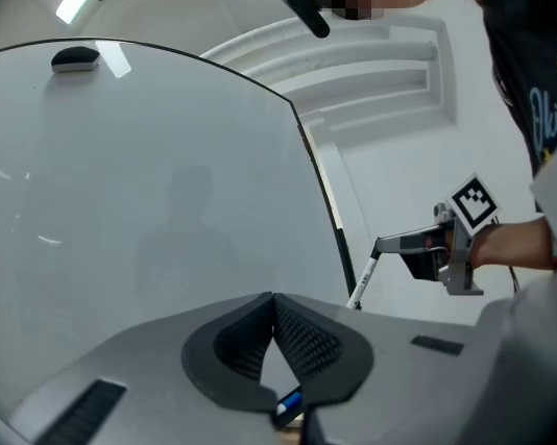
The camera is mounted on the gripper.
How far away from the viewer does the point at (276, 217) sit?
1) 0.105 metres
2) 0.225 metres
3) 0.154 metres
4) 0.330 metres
4
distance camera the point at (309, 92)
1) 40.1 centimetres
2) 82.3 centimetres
2
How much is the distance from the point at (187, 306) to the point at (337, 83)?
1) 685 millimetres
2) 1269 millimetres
2
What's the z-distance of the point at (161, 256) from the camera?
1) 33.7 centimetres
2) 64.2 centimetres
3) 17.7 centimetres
3
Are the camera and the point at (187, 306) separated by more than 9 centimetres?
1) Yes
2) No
1
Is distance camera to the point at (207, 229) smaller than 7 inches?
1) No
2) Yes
1
